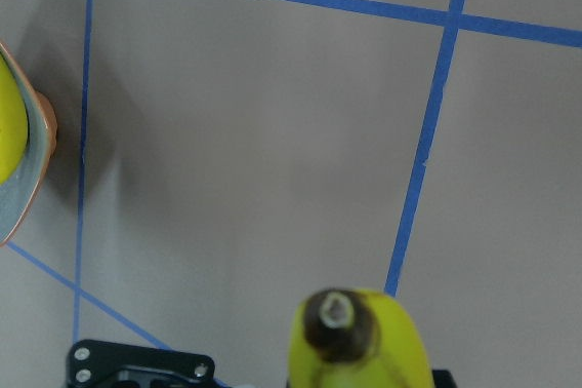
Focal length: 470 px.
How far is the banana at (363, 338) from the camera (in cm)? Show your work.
Actual size: about 3.8 cm
Endpoints: (290, 338), (420, 338)
Apparent size = 420 - 290 = 130 px
Distance = focal length * actual size / apparent size = 470 * 3.8 / 130 = 13.7 cm
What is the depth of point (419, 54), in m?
0.341
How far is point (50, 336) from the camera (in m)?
0.663
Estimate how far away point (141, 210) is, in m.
0.522
